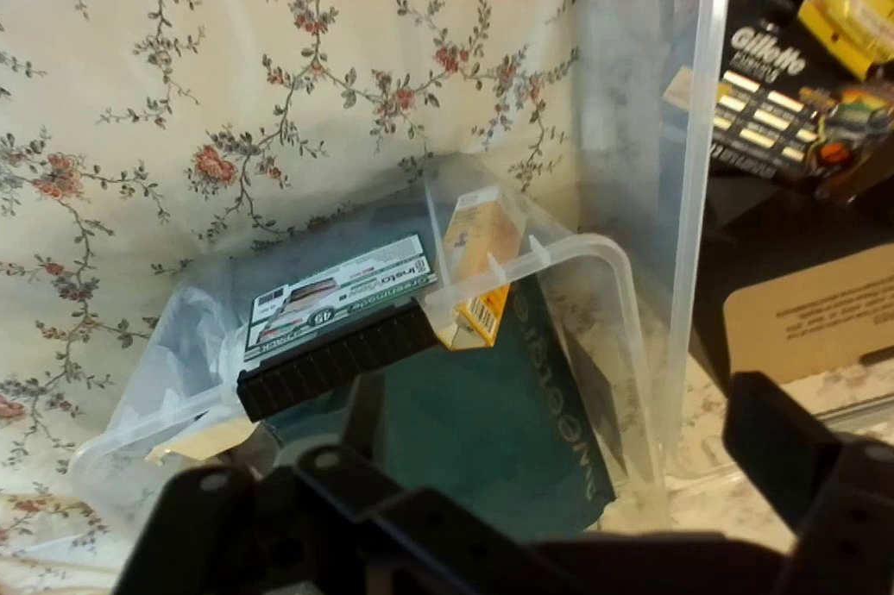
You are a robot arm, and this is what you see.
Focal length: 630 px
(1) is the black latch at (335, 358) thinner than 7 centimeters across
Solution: Yes.
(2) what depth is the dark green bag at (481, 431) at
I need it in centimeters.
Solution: 52.4 centimeters.
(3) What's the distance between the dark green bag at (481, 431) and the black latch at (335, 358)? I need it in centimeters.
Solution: 18.3 centimeters.
